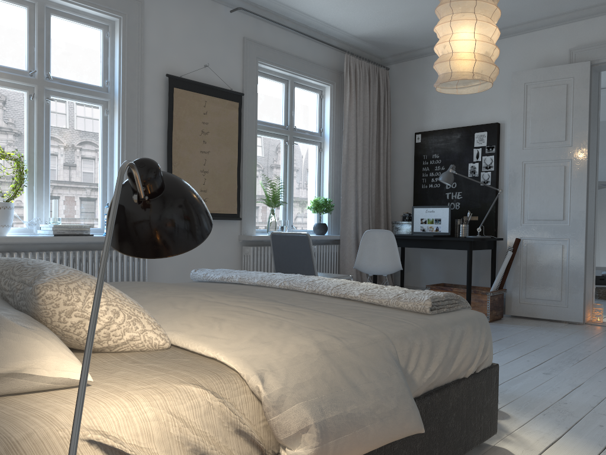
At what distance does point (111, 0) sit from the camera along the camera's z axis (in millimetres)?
3796

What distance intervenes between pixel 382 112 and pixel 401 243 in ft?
5.25

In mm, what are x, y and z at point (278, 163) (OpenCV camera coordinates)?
(-246, -741, 5266)

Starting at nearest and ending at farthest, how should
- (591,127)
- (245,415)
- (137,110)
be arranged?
1. (245,415)
2. (137,110)
3. (591,127)

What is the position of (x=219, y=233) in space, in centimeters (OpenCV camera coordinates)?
(-73, -3, 459)

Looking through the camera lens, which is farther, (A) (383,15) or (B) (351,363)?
(A) (383,15)

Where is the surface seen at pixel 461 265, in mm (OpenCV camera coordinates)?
(1683, 296, 5559)

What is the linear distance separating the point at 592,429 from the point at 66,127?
12.0ft

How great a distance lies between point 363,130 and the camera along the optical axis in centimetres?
561

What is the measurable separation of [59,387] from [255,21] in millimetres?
4459

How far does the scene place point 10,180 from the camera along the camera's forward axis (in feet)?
11.4

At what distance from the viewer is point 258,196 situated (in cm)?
508

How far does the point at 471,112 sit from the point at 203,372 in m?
5.03

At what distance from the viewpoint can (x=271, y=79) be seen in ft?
16.9

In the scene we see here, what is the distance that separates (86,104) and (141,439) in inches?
135

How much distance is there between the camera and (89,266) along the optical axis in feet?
11.8

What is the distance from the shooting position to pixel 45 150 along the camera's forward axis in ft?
11.8

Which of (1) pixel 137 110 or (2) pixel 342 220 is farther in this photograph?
(2) pixel 342 220

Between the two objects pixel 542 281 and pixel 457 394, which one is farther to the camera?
pixel 542 281

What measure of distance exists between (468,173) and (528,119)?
30.9 inches

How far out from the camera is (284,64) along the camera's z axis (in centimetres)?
509

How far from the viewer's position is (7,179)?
346cm

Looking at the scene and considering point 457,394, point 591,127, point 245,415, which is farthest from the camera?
point 591,127
